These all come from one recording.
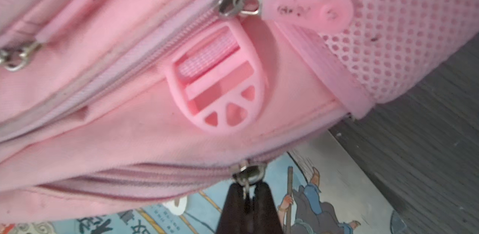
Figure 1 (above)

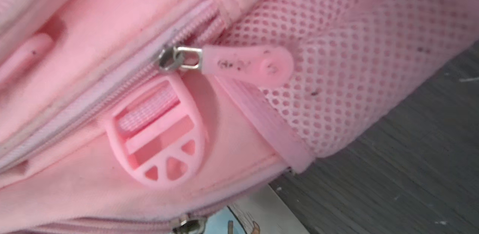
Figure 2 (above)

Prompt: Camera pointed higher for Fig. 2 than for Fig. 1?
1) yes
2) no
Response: 1

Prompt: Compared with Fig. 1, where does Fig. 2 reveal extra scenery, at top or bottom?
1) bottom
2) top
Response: 2

